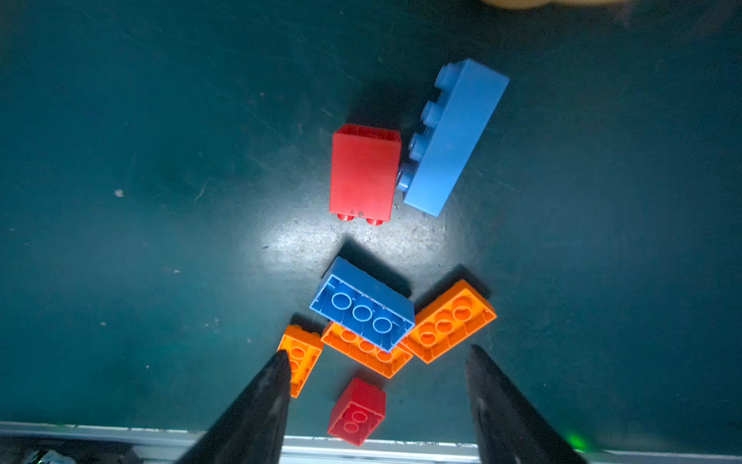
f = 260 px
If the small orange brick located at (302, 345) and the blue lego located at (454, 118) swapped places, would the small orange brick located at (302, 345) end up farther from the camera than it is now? No.
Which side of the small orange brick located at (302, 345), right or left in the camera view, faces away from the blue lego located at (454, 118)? Left.
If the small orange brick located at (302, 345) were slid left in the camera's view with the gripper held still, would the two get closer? No.
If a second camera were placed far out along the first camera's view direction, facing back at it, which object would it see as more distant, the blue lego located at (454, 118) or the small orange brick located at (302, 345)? The blue lego.
